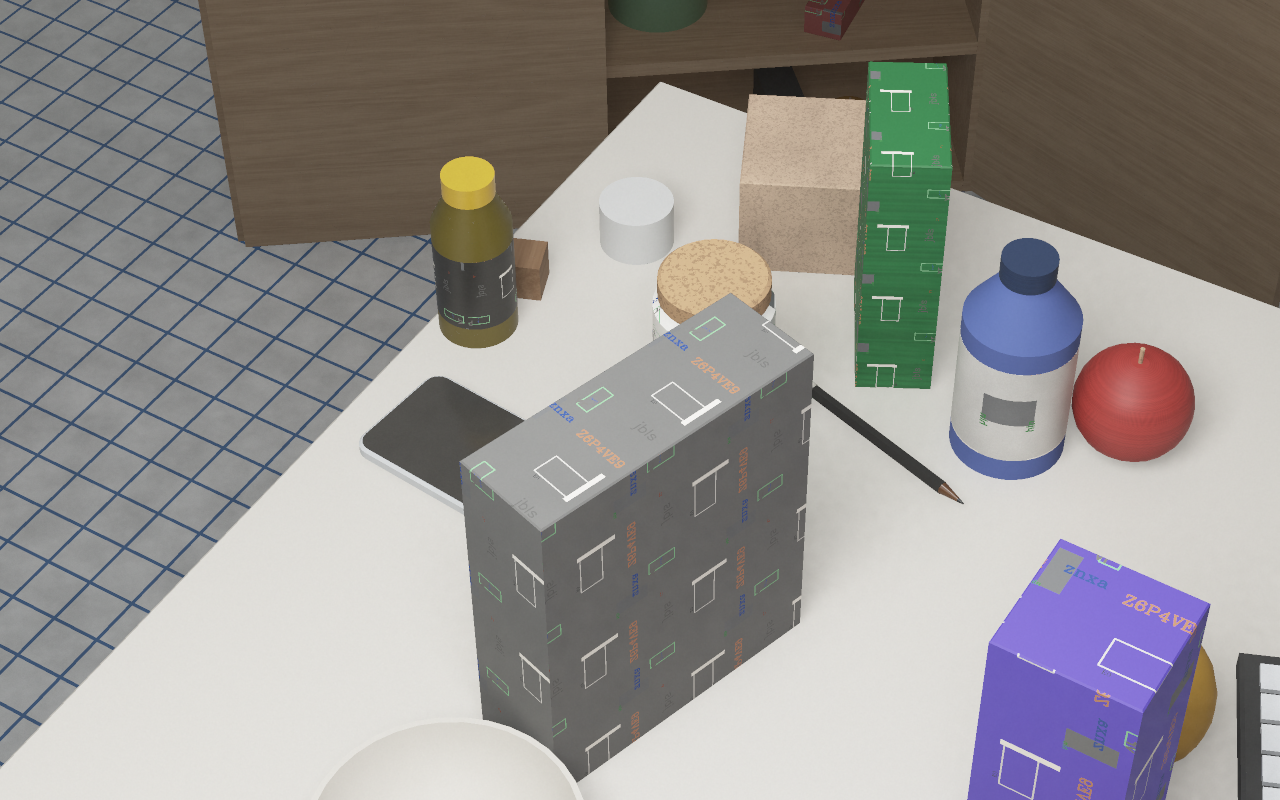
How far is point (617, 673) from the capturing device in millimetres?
1193

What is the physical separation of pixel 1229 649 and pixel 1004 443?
0.530ft

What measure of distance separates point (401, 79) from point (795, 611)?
1.57 meters

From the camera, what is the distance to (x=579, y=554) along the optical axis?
43.79 inches

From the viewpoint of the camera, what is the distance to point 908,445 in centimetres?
138.3

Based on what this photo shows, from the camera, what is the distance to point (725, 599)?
1226 mm

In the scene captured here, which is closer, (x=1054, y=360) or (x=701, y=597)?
(x=701, y=597)

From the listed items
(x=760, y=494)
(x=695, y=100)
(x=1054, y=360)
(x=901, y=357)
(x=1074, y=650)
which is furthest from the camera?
(x=695, y=100)

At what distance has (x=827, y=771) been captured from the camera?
4.030 ft

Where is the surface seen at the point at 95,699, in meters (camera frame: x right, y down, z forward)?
(-0.274, 0.151, 1.265)

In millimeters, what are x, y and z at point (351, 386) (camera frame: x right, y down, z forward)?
(-315, -15, 2740)

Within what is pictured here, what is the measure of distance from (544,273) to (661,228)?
0.243 ft

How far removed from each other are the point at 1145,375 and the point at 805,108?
278 mm

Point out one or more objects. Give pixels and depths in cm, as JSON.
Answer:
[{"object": "cube", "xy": [531, 268], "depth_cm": 145.2}, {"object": "bottle", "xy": [473, 257], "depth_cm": 139.2}]

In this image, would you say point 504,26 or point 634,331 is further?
point 504,26

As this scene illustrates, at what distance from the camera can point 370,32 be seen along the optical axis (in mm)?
2700

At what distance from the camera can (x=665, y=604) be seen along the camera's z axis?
3.899 feet

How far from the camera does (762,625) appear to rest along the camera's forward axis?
1.27 metres
